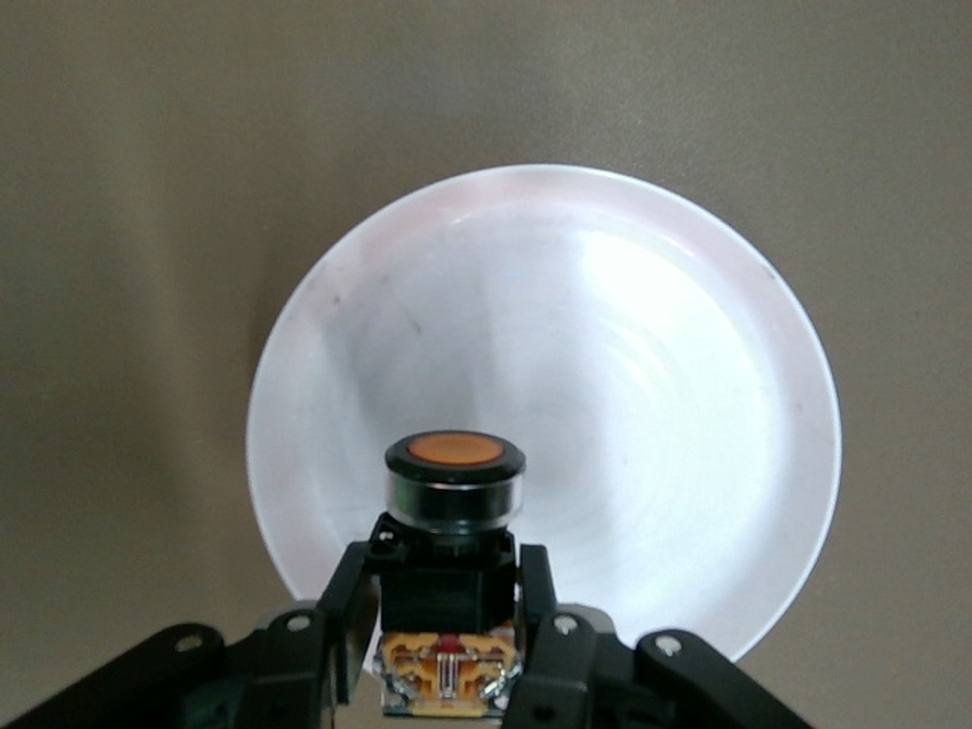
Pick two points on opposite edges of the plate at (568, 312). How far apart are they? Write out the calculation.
Actual span: about 18.1 cm
Edge pixels: (261, 357), (839, 438)
Apparent span = sqrt((839 - 261)^2 + (438 - 357)^2) = 584 px
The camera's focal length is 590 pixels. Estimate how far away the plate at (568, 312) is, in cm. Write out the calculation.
Depth = focal length * actual span / apparent span = 590 * 18.1 / 584 = 18.3 cm
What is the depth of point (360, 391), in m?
0.192
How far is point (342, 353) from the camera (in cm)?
18.9
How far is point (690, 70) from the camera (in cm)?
17.5
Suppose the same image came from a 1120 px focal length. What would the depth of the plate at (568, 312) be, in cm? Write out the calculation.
Depth = focal length * actual span / apparent span = 1120 * 18.1 / 584 = 34.7 cm
